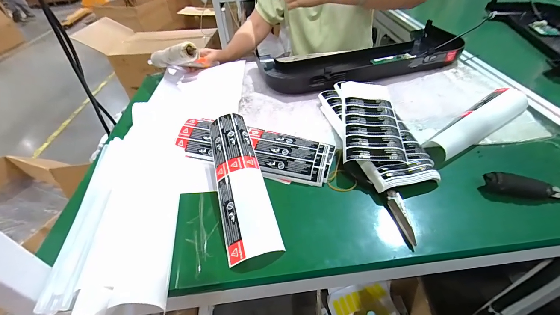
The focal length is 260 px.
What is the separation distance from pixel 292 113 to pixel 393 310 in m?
0.848

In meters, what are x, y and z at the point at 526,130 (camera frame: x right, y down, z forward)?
(0.419, -0.046, 0.447)

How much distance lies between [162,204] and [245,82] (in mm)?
358

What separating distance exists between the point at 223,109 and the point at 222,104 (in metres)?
0.028

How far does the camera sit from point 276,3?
0.879 meters

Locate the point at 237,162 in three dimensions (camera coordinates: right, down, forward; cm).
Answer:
(-6.1, 0.8, 38.2)

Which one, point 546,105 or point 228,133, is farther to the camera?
point 546,105

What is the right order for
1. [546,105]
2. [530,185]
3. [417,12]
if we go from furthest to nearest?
[417,12]
[546,105]
[530,185]

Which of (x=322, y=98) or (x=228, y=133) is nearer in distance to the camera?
(x=228, y=133)

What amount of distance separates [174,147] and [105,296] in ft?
0.813

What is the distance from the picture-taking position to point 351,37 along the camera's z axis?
0.836 metres

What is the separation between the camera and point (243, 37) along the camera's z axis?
82.2 cm

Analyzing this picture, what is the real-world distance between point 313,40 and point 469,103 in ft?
1.821

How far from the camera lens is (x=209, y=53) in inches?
28.25

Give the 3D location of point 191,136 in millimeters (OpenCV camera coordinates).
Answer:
(-152, -36, 455)

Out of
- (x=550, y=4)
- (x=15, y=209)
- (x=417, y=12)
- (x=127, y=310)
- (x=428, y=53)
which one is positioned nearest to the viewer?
(x=127, y=310)

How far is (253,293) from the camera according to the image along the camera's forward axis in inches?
39.08

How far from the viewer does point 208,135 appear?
0.451 m

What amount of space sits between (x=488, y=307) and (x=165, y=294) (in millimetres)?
662

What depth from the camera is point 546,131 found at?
44.2 centimetres

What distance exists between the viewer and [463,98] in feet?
1.658

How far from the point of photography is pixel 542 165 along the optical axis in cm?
39.2
